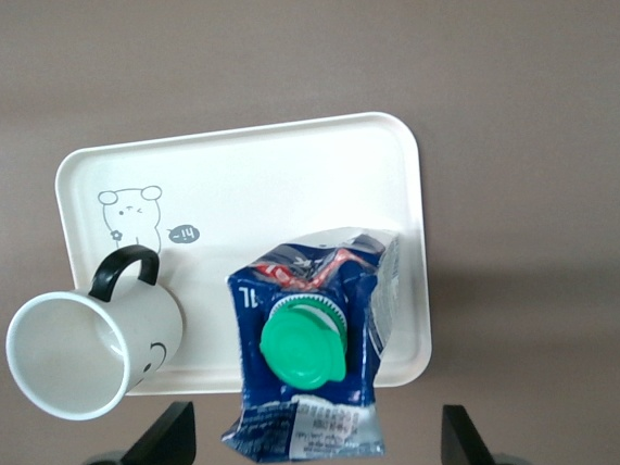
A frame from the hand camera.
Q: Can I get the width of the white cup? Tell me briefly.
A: The physical width of the white cup comes out to 80 mm.
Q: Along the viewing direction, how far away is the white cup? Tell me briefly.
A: The z-distance from the camera to the white cup is 352 mm.
